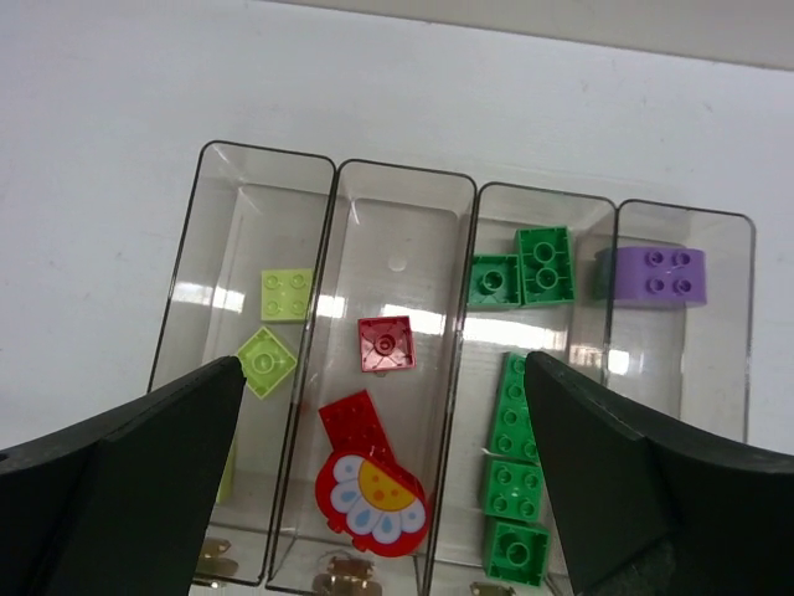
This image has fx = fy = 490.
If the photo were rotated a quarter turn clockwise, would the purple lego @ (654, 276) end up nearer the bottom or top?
Bottom.

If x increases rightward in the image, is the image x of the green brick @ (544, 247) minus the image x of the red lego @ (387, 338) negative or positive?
Positive.

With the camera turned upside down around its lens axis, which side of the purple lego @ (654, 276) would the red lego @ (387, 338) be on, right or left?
Right.

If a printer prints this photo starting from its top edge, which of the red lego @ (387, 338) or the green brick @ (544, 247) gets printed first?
The green brick.

